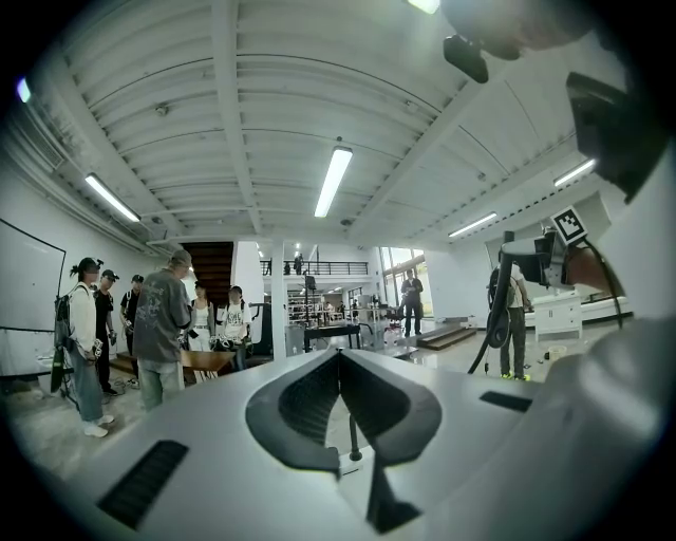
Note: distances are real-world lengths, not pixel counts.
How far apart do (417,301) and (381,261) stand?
207.8 centimetres

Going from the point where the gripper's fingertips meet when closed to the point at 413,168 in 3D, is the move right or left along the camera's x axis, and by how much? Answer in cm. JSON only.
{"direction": "right", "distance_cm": 91.2}

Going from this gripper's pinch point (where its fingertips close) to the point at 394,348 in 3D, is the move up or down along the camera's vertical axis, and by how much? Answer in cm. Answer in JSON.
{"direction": "down", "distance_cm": 158.5}

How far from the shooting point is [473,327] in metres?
3.884

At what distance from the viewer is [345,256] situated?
5723mm

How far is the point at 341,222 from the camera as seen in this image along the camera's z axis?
259.5 cm

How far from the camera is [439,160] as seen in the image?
1648 millimetres

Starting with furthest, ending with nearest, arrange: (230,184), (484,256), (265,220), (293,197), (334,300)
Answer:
(334,300)
(484,256)
(265,220)
(293,197)
(230,184)

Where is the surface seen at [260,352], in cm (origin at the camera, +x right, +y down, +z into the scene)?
(-158.2, 168.9, 293.0)

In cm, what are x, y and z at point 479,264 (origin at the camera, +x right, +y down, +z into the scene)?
(410.4, -18.9, 371.8)

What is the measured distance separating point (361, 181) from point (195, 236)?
3360 millimetres

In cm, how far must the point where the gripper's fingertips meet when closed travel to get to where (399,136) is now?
211.3

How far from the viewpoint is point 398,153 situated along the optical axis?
5.319 ft

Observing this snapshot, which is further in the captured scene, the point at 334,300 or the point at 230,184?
the point at 334,300

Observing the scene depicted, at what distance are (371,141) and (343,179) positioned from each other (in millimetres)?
686

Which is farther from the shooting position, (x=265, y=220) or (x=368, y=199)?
(x=265, y=220)

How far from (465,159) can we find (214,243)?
16.641 ft

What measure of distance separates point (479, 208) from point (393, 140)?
7.702 ft

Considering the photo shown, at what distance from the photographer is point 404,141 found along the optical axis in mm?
1438

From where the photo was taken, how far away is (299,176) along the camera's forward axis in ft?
6.475

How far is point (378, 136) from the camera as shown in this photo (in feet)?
4.619

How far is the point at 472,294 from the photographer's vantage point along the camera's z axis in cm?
390.6

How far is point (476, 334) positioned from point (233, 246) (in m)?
6.692

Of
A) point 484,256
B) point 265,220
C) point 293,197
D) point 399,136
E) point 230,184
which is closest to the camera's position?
point 399,136

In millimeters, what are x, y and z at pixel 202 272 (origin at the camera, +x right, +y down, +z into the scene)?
(-3591, 23, 3542)

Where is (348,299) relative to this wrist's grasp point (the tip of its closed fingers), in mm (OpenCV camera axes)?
(409, 989, 5676)

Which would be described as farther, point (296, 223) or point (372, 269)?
point (372, 269)
